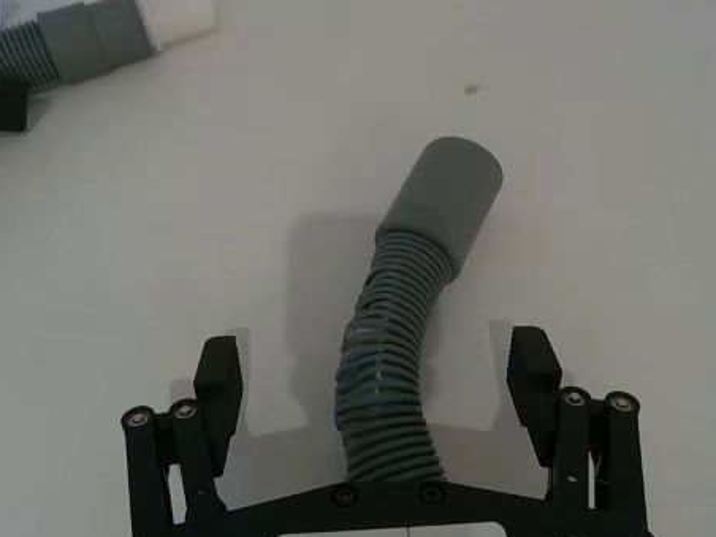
Operator: Compare the depth of the plain-sleeved hose @ (x=401, y=325) and the spot at pixel (x=68, y=45); which is closer to the camera?
Robot: The plain-sleeved hose @ (x=401, y=325).
Operator: Compare the depth of the spot at pixel (x=270, y=477) and the spot at pixel (x=496, y=502); which is closer to the camera?
Robot: The spot at pixel (x=496, y=502).
Operator: Compare the depth of the spot at pixel (x=59, y=534) and the spot at pixel (x=271, y=48); which is closer to the camera?
Robot: The spot at pixel (x=59, y=534).
